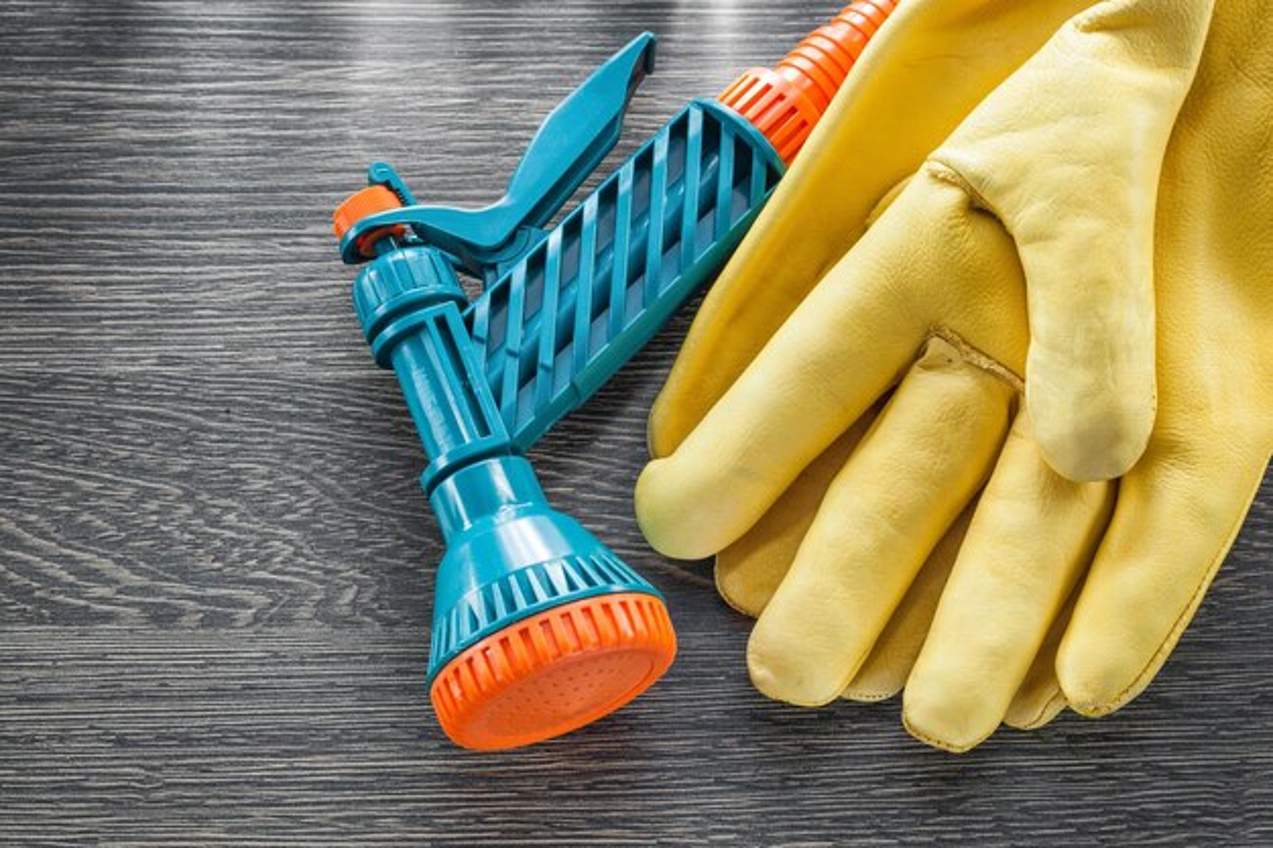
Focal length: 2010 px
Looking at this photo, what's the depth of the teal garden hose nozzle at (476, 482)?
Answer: About 0.470 m from the camera.
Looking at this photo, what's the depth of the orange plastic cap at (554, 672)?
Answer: About 0.445 m from the camera.
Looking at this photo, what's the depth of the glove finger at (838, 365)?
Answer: About 0.472 m from the camera.
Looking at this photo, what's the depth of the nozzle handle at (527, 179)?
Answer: About 0.516 m from the camera.
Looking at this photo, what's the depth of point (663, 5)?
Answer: About 0.566 m from the camera.
